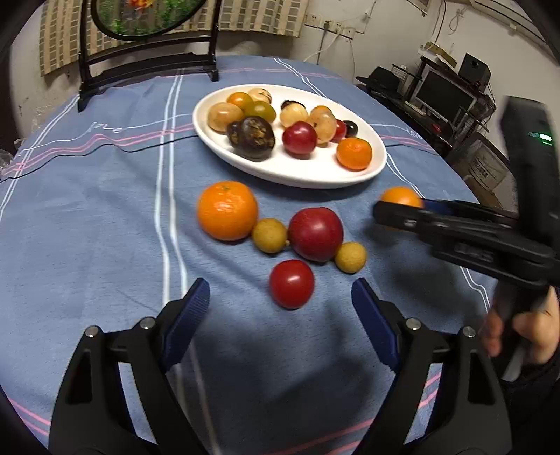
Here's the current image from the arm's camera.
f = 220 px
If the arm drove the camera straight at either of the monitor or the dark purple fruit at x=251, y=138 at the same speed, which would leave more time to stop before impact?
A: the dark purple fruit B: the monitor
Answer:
B
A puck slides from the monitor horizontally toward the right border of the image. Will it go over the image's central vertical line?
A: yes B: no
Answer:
B
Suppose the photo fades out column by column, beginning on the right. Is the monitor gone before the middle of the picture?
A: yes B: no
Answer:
A
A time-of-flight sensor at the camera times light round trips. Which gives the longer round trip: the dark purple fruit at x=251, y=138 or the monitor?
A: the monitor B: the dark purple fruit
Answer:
A
